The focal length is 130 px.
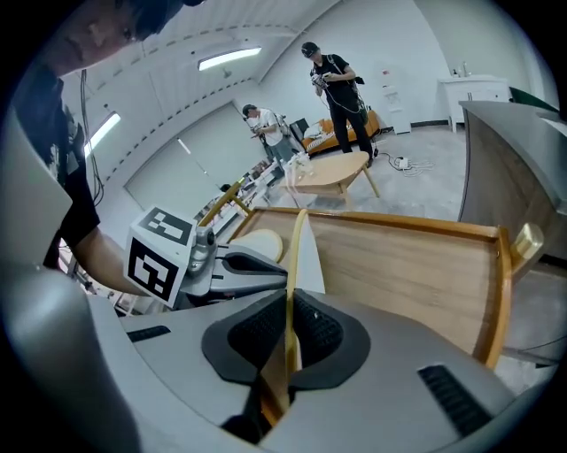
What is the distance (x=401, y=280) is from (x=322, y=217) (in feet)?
0.601

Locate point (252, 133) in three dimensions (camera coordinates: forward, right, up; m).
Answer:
(3.229, -1.047, 2.596)

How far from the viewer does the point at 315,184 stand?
3.142ft

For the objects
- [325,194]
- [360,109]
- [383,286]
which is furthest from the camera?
[360,109]

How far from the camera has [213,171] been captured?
2.978 metres

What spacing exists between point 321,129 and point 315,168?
2.487 metres

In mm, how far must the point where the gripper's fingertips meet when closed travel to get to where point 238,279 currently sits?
64

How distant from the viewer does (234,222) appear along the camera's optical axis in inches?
132.64

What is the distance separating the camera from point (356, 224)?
20.7 cm

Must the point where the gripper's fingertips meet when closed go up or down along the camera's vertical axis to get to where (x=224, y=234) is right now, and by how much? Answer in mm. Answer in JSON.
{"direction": "down", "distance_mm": 142}

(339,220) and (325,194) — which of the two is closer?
(339,220)

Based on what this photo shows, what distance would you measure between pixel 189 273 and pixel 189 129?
4.031 meters

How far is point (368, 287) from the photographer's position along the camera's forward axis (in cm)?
14.2

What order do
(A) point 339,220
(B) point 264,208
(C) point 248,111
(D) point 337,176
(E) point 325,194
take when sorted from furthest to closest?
1. (C) point 248,111
2. (E) point 325,194
3. (D) point 337,176
4. (B) point 264,208
5. (A) point 339,220

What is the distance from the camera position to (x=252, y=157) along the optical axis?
134.94 inches

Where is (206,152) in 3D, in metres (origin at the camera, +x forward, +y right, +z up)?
(2.778, -2.052, 1.830)

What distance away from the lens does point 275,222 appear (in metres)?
0.388

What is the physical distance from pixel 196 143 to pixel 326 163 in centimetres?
331.1

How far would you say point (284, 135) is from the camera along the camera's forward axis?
78.59 inches

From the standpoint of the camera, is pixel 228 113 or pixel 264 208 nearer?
pixel 264 208

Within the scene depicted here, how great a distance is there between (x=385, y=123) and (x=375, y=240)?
3.195 metres

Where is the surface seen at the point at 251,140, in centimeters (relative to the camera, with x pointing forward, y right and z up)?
(327.4, -106.6, 238.7)

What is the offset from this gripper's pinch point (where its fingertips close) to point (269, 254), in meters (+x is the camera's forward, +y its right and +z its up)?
(0.174, -0.035, -0.007)

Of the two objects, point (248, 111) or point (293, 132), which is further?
point (293, 132)

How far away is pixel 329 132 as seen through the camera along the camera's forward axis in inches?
105.48

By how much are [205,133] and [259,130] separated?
6.334ft

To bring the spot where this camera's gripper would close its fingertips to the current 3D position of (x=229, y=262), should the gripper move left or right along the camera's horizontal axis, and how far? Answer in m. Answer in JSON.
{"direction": "left", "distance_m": 0.076}
